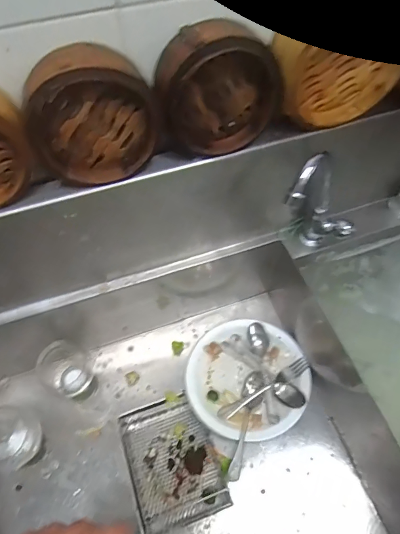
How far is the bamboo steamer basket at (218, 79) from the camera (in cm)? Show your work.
Edge pixels: (216, 18), (216, 156)
True span ≈ 16.4 cm
Apparent span = 156 - 18 = 138 px
Focal length ≈ 400 px
Depth = focal length × true span / apparent span = 400 × 16.4 / 138 = 47.5 cm
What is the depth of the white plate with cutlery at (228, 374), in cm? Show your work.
Edge pixels: (184, 380), (312, 380)
True span ≈ 24.4 cm
Apparent span = 312 - 184 = 128 px
Depth = focal length × true span / apparent span = 400 × 24.4 / 128 = 76.2 cm
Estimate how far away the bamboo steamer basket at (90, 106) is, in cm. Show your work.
Edge pixels: (90, 42), (90, 186)
True span ≈ 16.3 cm
Apparent span = 186 - 42 = 144 px
Depth = focal length × true span / apparent span = 400 × 16.3 / 144 = 45.3 cm
